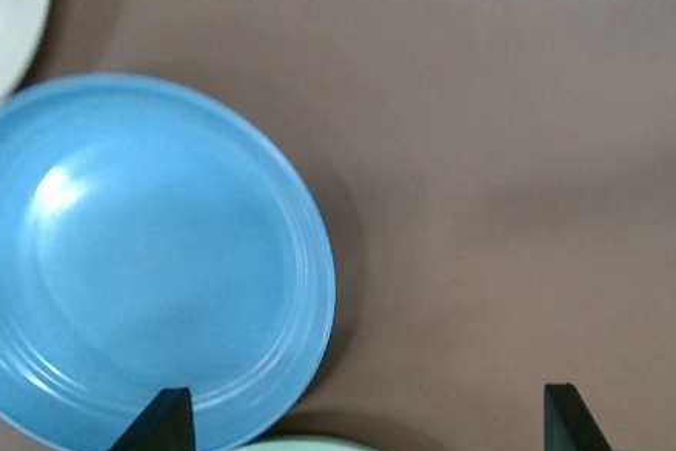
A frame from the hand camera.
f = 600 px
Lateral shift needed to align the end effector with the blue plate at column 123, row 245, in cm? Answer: 13.1 cm left
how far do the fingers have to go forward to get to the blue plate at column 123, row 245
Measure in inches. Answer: 5.4 in
